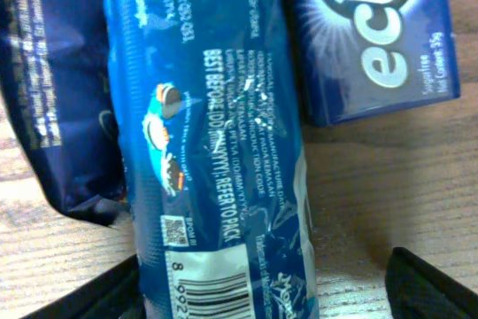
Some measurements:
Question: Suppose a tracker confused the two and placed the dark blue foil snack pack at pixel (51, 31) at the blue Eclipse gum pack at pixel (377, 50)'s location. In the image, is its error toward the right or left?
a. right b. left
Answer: a

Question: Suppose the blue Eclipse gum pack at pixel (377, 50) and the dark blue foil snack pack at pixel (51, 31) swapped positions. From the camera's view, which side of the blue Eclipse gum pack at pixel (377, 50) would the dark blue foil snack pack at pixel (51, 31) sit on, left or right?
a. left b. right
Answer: b

